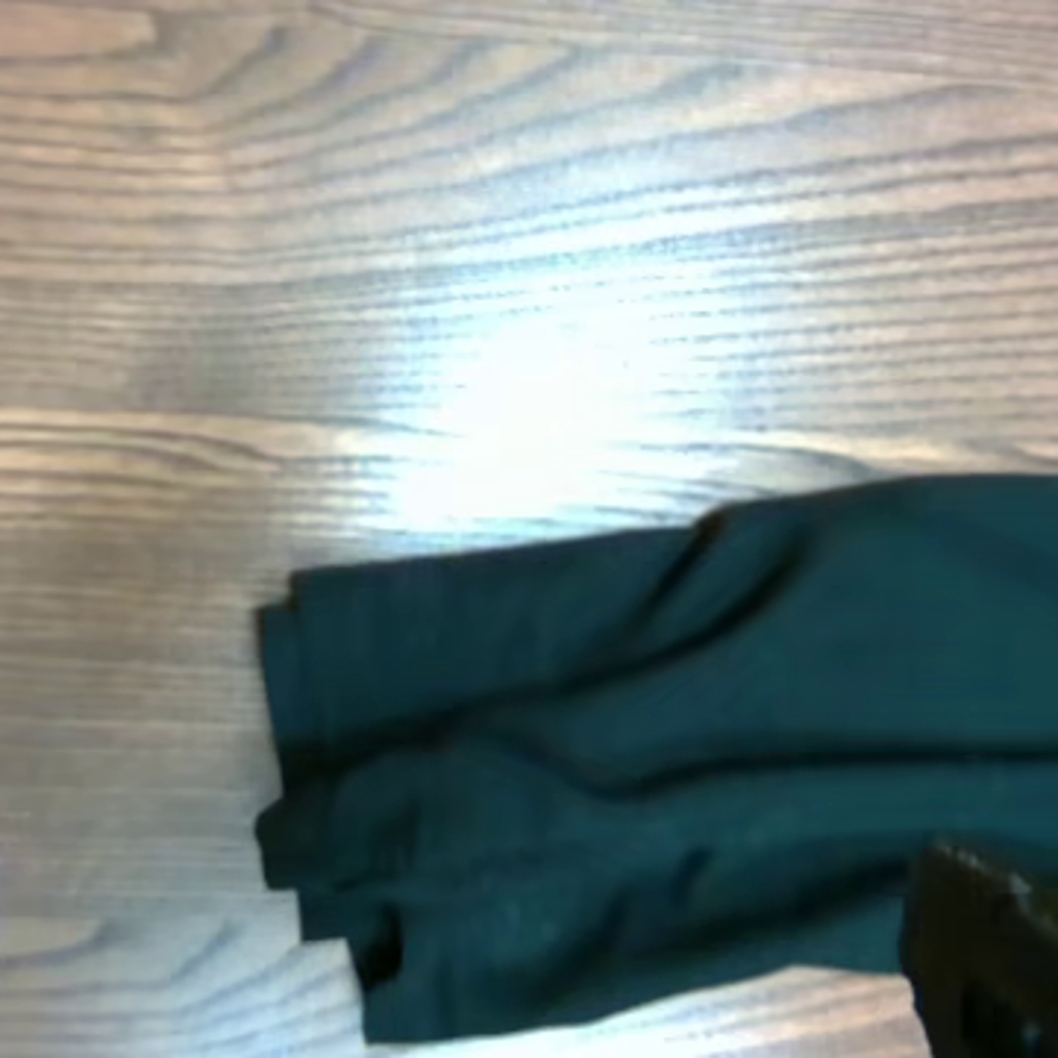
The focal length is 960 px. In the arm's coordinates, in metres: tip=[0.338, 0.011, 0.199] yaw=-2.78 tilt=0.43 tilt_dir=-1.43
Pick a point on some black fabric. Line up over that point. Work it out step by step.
Black fabric: at (639, 736)
Going straight down, the gripper lands at: (384, 611)
Offset right in the picture ≈ 0.080 m
Offset up in the picture ≈ -0.039 m
Picture right, in the arm's axes = (cos(yaw), sin(yaw)) = (cos(-2.78), sin(-2.78)) = (-0.935, -0.354)
Picture up, in the arm's axes = (-sin(yaw), cos(yaw)) = (0.354, -0.935)
Move = offset right * picture right + offset up * picture up = 0.080 * (-0.935, -0.354) + (-0.039) * (0.354, -0.935) = (-0.089, 0.008) m
Goal = tip + move = (0.338, 0.011) + (-0.089, 0.008) = (0.249, 0.019) m
Distance to move = sqrt((-0.089)^2 + 0.008^2) = 0.089 m
Lined up before moving (within 0.02 m)? 0.089 >= 0.02, so no
